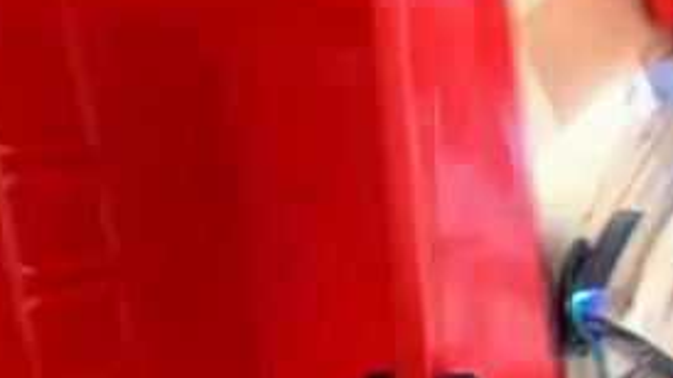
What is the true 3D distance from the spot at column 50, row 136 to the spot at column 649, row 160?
Approximately 0.290 m.
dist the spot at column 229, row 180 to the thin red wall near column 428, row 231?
Approximately 0.107 m.
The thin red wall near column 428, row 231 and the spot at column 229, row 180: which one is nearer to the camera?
The thin red wall near column 428, row 231.
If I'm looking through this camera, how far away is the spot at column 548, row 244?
Approximately 0.311 m.
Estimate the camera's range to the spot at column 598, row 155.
Approximately 0.338 m.
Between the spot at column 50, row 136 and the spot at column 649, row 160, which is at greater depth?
The spot at column 649, row 160.
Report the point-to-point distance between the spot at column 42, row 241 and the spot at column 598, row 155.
Approximately 0.248 m.
